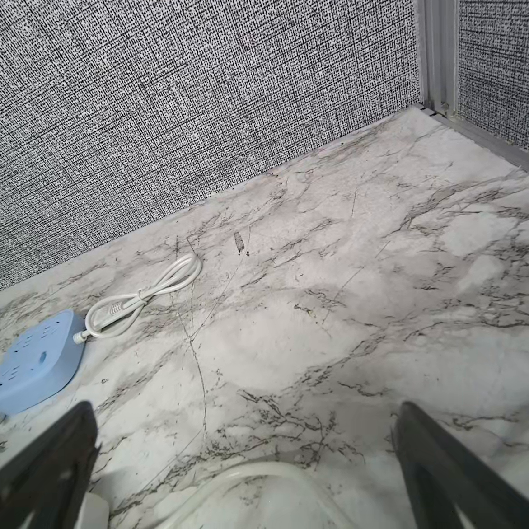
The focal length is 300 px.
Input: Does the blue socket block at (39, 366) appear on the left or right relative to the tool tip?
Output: Left
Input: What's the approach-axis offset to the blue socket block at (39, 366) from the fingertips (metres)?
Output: Approx. 0.176 m
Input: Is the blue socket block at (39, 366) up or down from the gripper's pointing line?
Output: Down
